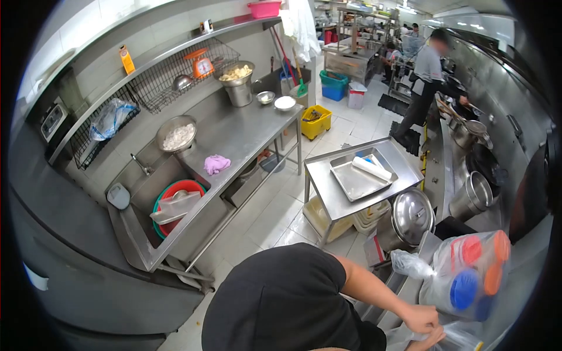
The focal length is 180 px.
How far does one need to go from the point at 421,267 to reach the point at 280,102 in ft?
4.410

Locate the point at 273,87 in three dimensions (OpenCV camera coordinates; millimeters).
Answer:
(-127, -988, 2019)

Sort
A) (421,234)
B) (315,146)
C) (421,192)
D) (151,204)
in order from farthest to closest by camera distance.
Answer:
(315,146)
(151,204)
(421,192)
(421,234)

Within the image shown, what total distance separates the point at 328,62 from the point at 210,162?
2606 mm

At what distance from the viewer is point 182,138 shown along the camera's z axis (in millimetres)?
1109

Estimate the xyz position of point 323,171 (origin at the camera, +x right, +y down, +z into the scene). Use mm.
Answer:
(229, 14, 1031)

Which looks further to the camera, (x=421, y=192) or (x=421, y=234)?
(x=421, y=192)

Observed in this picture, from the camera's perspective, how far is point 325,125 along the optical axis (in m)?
2.211

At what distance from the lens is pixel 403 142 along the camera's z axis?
2.065 m

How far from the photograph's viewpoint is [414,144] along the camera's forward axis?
2075 millimetres

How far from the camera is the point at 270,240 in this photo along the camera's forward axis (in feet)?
5.238

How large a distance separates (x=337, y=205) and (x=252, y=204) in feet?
3.790

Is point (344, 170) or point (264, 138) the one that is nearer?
point (344, 170)

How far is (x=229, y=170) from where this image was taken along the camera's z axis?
101.0cm

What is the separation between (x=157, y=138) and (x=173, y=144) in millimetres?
138

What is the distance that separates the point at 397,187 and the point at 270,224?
46.81 inches

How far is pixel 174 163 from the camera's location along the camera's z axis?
1.155m

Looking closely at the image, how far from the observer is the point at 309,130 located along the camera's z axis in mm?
2161

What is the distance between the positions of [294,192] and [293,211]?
0.201 metres

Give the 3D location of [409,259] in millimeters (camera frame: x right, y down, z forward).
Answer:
(504, 361, 523)

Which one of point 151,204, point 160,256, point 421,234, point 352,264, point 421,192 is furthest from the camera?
point 151,204

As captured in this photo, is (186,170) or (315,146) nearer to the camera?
(186,170)

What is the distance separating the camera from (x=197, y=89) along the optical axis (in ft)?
4.038
